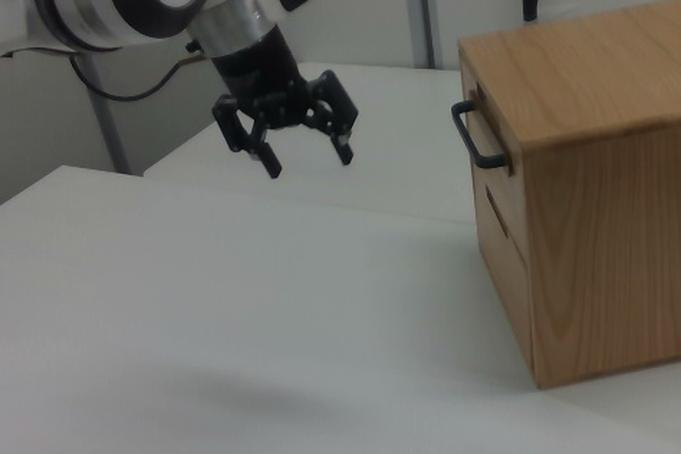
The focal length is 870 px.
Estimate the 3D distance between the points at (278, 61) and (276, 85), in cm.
2.4
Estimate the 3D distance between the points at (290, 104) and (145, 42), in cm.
18.3
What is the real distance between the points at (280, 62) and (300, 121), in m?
0.067
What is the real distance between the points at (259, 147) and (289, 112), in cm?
7.2
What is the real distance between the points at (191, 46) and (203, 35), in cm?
2.6
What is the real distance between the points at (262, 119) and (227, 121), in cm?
4.6
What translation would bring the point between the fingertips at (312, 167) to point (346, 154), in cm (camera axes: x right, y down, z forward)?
4.0, -1.0, -3.3
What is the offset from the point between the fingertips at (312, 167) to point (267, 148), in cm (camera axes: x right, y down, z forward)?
-5.0, -2.1, 0.2
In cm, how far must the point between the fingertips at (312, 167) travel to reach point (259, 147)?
6.2
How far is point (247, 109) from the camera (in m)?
0.914
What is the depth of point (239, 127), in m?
0.957
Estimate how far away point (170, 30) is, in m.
0.743
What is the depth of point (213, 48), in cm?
82.9
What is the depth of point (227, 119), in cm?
92.8
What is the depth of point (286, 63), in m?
0.868
